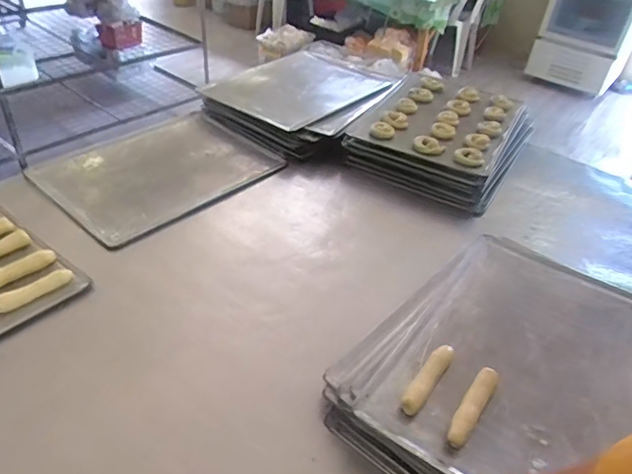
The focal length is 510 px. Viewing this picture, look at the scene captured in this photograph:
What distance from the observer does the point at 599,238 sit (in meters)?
1.086

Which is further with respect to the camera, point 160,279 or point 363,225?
point 363,225

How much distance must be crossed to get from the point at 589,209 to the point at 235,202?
803mm

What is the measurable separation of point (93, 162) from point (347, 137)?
0.561 metres

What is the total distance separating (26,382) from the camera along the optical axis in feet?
2.192

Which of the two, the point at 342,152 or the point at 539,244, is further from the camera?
the point at 342,152

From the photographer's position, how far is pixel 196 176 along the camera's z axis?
1.124m

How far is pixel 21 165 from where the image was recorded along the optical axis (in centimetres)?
248.2

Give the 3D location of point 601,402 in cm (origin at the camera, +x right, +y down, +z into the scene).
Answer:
(36.8, 21.4, 65.3)

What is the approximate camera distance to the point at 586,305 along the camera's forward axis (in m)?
0.794

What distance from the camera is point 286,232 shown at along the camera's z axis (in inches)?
38.60

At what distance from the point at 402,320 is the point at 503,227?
42.5 centimetres

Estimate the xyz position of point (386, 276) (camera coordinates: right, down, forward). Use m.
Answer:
(0.128, 0.072, 0.918)

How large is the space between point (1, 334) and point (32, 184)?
1.302ft

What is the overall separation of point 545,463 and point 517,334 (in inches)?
7.58

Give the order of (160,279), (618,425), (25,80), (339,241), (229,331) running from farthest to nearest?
(25,80) → (339,241) → (160,279) → (229,331) → (618,425)

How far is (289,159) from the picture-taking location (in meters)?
1.184

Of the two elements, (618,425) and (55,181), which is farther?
(55,181)

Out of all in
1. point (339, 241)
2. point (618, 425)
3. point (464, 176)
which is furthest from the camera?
point (464, 176)

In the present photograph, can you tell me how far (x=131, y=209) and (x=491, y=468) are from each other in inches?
30.15

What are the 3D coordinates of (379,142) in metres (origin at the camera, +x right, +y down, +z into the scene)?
(0.147, -0.218, 1.164)

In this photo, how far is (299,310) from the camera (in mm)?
823

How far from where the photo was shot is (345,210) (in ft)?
3.423
